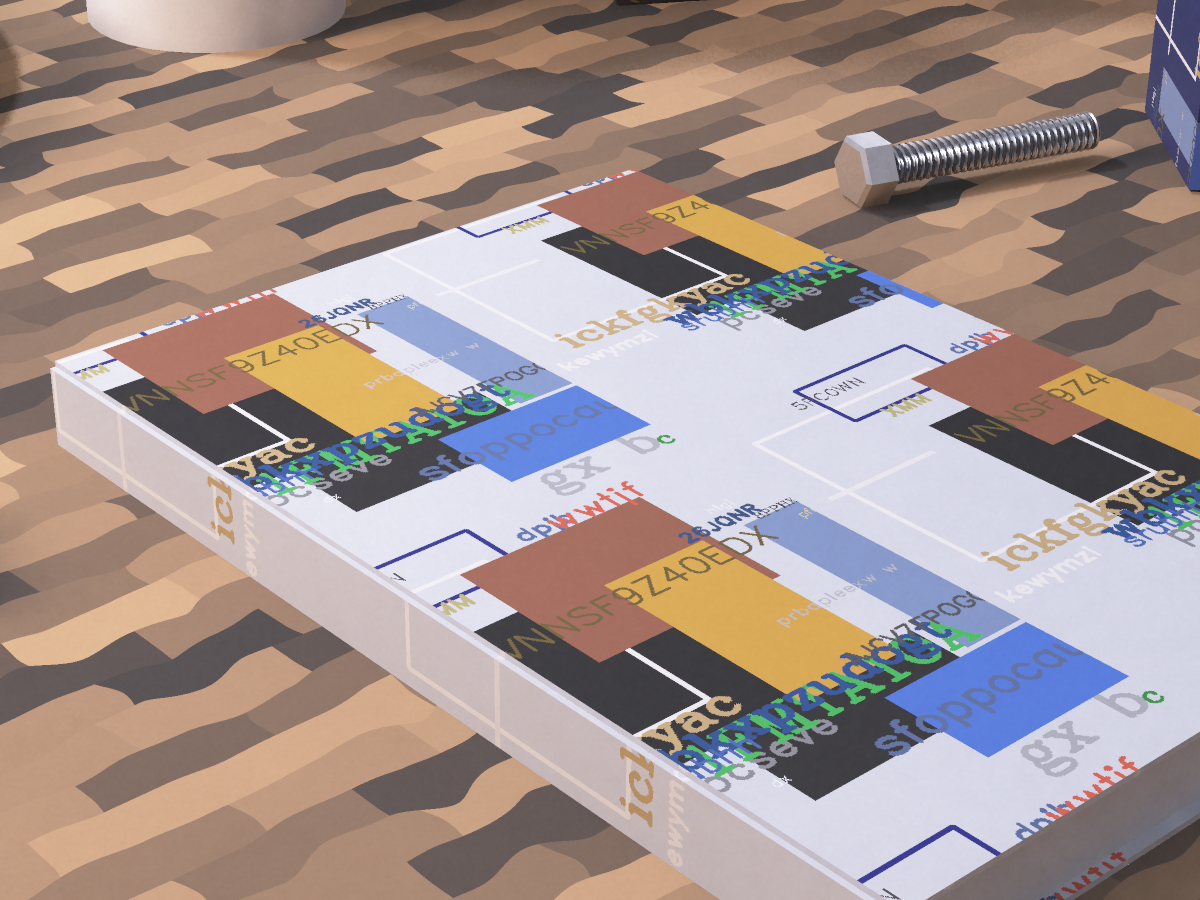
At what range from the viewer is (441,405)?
0.396 m

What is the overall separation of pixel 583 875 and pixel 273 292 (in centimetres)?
14.8

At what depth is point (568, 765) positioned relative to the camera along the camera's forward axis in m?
0.330

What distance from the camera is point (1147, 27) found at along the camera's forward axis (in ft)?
1.961

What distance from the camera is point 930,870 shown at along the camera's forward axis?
0.295 metres

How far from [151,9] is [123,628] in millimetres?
243

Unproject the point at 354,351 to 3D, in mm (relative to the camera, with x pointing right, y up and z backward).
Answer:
(-39, 16, -412)

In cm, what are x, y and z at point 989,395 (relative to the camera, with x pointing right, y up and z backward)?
(6.1, 0.8, -40.0)

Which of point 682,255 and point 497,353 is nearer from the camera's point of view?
point 497,353

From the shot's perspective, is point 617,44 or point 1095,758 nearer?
point 1095,758

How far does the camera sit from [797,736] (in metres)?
0.319

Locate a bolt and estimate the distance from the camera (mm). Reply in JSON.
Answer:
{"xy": [892, 166], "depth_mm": 498}

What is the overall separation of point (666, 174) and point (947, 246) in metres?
0.063

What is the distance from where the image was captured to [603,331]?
419mm

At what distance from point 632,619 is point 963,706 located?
0.046 m

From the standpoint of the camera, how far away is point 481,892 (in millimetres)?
315

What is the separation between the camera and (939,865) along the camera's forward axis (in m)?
0.296

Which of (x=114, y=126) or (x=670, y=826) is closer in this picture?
(x=670, y=826)
